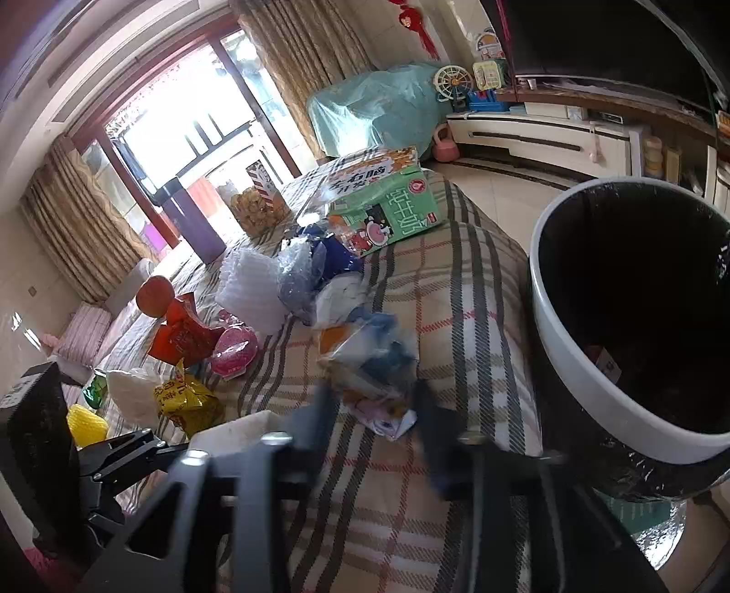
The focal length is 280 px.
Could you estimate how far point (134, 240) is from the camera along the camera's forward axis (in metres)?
1.747

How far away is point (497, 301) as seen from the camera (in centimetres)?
14.0

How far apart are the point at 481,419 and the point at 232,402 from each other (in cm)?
17.8

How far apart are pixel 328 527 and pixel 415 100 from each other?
192.5 centimetres

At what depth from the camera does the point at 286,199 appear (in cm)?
54.7

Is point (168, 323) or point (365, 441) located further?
point (168, 323)

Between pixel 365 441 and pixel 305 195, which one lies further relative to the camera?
pixel 305 195

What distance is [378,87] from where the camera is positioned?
1.498m

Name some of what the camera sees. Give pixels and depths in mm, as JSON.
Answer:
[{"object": "crumpled plastic wrapper", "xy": [365, 365], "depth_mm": 106}, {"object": "bin", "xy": [580, 388], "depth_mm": 92}, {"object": "green carton", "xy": [388, 211], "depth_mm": 213}]

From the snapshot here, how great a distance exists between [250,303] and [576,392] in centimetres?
21.0

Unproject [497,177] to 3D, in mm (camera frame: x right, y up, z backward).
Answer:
(677, 722, -1262)

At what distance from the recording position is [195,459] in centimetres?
6.3

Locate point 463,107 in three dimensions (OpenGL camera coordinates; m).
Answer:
(0.577, 1.285, -1.337)

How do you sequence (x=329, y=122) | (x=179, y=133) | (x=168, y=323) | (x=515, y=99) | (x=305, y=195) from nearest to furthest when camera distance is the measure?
(x=168, y=323), (x=305, y=195), (x=515, y=99), (x=329, y=122), (x=179, y=133)

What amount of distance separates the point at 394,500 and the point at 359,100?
211.3 cm

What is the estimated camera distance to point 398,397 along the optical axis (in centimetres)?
11.1

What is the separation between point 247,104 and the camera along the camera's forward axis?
5.944ft

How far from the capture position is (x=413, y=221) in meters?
0.216
